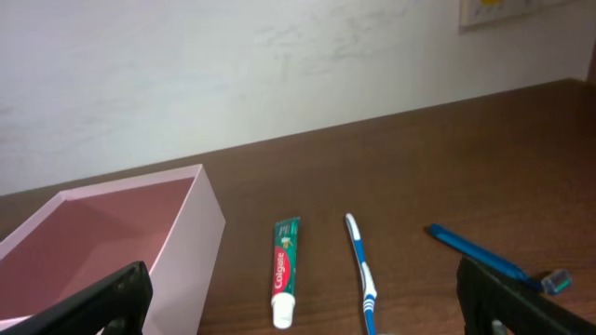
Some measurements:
(1) depth from camera for the surface at <358, 180>
No need to be exact.
Solution: 434mm, roughly.
(2) What is the distance between the surface at <358, 180> and the surface at <154, 127>, measured point to point? No need to be exact.
Solution: Roughly 433mm.
(3) Which is farther from the spot the photo was taken from, the surface at <35, 167> or the surface at <509, 243>?
Solution: The surface at <35, 167> is deeper.
(4) Estimate how far from the lens the surface at <377, 34> is. No need to be exact.
Solution: Close to 542mm.
(5) The surface at <377, 34> to the surface at <542, 112>, how far? No need to be exact.
Solution: approx 305mm
(6) Please give distance of the surface at <211, 198> from the surface at <35, 167>. No need to be exact.
Solution: I'd say 539mm.
(7) From the camera's point of view, is the surface at <211, 198> or the surface at <542, 112> farther away?
Solution: The surface at <542, 112>, it's more distant.
